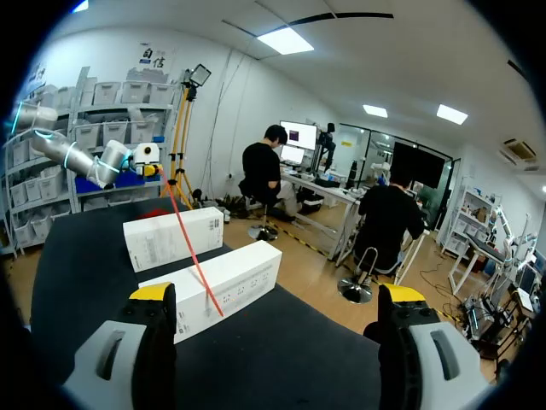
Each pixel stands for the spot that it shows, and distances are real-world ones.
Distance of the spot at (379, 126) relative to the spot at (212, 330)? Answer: Approx. 249.7 in
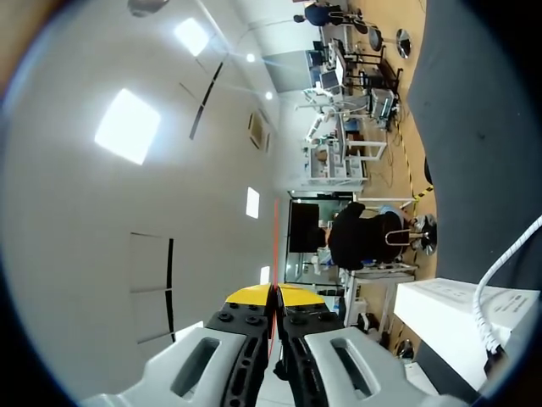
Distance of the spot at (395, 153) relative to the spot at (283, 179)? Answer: Approx. 134.2 in
